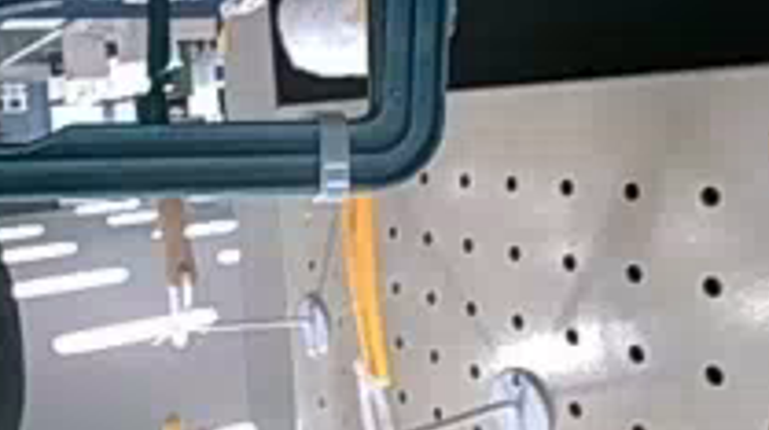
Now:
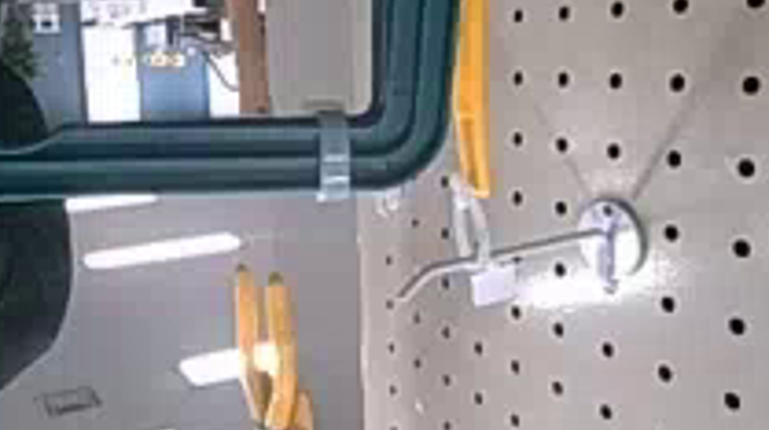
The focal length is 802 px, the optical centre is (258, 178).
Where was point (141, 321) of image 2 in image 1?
[111, 409]
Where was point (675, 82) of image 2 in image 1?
[566, 262]
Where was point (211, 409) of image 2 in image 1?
out of view
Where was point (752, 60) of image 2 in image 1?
[633, 249]
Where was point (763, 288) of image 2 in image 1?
out of view
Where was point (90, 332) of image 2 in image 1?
[58, 423]
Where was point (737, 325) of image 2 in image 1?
out of view
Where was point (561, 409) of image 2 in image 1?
out of view
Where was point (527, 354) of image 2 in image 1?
out of view
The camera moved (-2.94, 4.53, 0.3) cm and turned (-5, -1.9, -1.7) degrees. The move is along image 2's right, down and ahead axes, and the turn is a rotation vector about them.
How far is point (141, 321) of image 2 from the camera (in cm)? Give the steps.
Match in image 1: (111, 409)
Lens distortion: small
With the camera's turn undone = (111, 409) rotated by (5, 1.9, 1.7) degrees = (135, 330)
Parallax in y = 330 - 321 = 9 px, too small to triangulate
Depth by eye ~ 379.3 cm
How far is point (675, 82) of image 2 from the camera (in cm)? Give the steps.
Match in image 1: (566, 262)
Lens distortion: small
With the camera's turn undone = (566, 262) rotated by (5, 1.9, 1.7) degrees = (593, 202)
Parallax in y = 202 - 82 = 120 px
Pixels from centre = 202 - 178 = 24 px
Depth = (focal length * move down - pixels from centre * move ahead) / parallax = (802 * 4.53 - 24 * 0.3) / 120 = (3633.06 - 7.2) / 120 = 3625.86 / 120 = 30.2 cm
